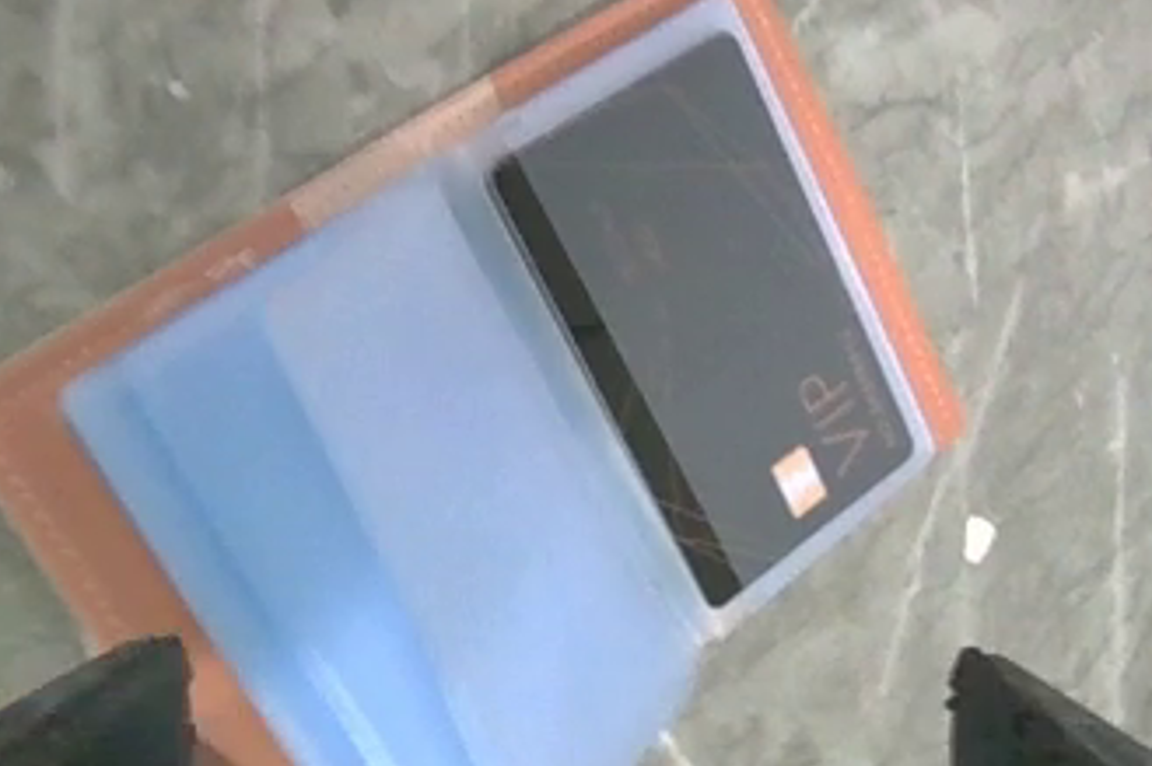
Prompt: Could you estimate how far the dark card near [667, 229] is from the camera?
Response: The dark card near [667, 229] sits about 25cm away.

